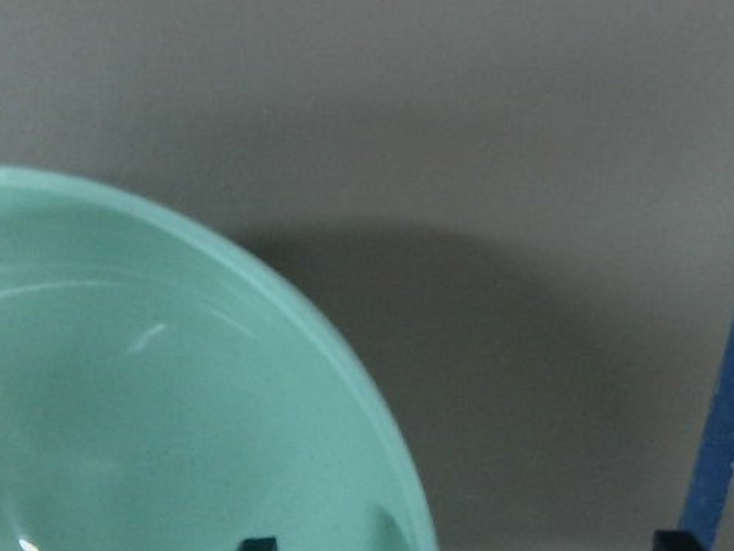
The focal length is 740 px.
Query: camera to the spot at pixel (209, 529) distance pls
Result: 19.0 cm.
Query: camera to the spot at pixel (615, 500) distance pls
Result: 18.5 cm.
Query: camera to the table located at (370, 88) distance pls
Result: 18.2 cm.
